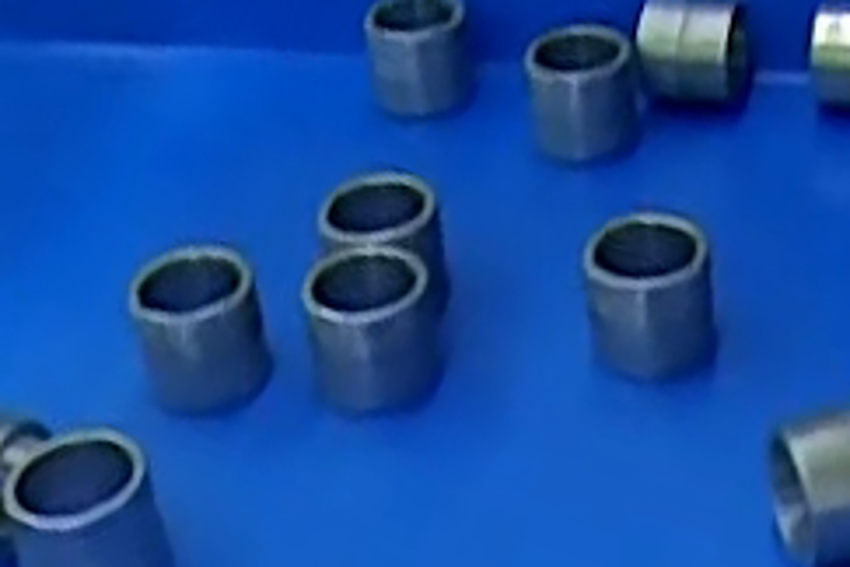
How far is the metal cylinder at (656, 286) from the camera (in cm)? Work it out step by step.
Endpoints: (648, 210), (648, 382)
Physical size ≈ 3.5 cm
Size in the image = 382 - 210 = 172 px
Focal length ≈ 2010 px
Distance from the camera = focal length × physical size / size in the image = 2010 × 3.5 / 172 = 40.9 cm
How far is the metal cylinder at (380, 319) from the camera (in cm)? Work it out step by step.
Endpoints: (371, 245), (371, 414)
Physical size ≈ 3.4 cm
Size in the image = 414 - 245 = 169 px
Distance from the camera = focal length × physical size / size in the image = 2010 × 3.4 / 169 = 40.4 cm
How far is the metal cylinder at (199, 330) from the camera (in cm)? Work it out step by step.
Endpoints: (199, 244), (199, 415)
Physical size ≈ 3.4 cm
Size in the image = 415 - 244 = 171 px
Distance from the camera = focal length × physical size / size in the image = 2010 × 3.4 / 171 = 40.0 cm
